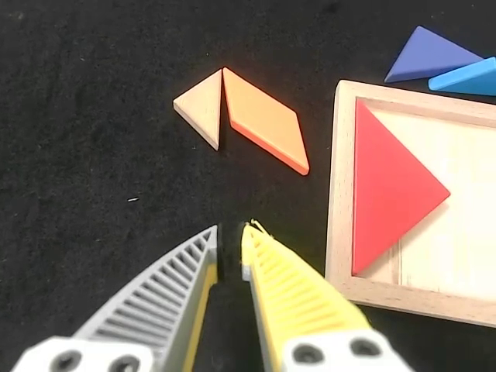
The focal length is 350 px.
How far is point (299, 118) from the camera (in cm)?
19.6
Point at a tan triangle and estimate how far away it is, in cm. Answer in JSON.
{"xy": [198, 105], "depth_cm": 18.8}
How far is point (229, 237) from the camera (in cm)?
16.8
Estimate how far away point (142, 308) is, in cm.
9.3
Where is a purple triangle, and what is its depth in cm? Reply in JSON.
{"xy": [428, 56], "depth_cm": 20.8}
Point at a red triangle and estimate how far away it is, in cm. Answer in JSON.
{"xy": [397, 190], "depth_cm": 17.7}
